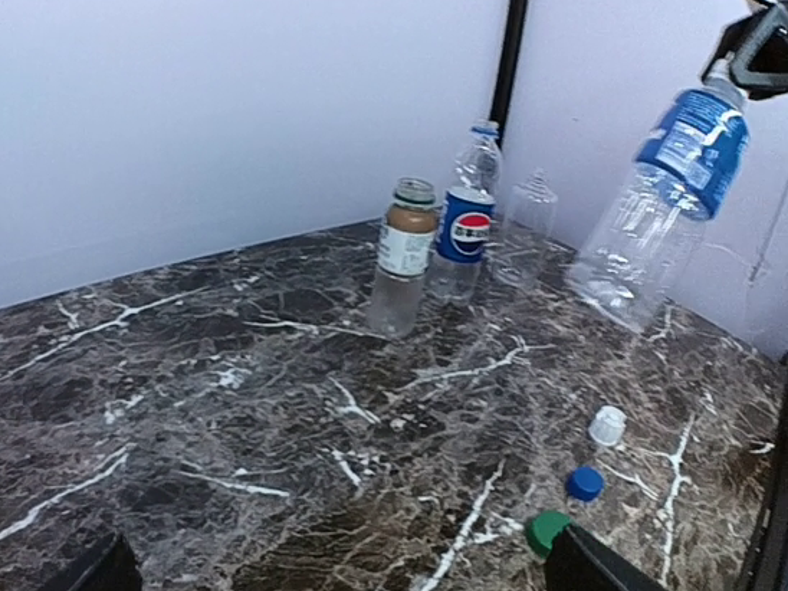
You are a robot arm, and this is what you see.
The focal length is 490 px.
Query: is the Pepsi bottle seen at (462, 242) less than 3 cm across
Answer yes or no.
Result: no
Query: Is the white cap seen at (608, 426) sitting left or right of the Pepsi bottle in the photo?
Result: right
Query: Which way does the Pepsi bottle have to go in the picture to reach the white cap seen at (608, 426)? Up or down?
Result: down
